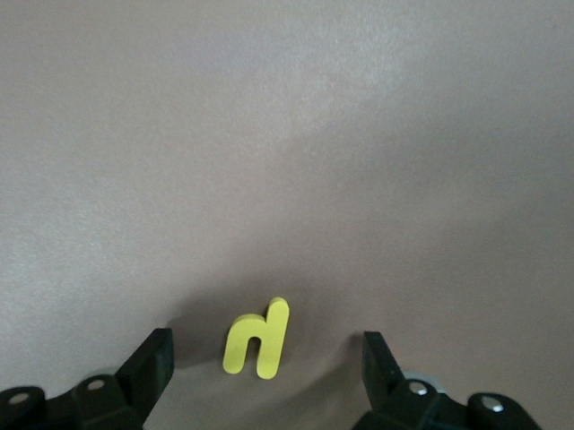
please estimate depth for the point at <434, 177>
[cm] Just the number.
15.1
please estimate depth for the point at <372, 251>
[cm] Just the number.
15.1
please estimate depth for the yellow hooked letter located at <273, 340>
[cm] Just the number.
14.4
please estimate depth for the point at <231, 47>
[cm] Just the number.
14.3
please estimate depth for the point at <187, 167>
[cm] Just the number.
14.4
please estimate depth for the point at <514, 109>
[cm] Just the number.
15.1
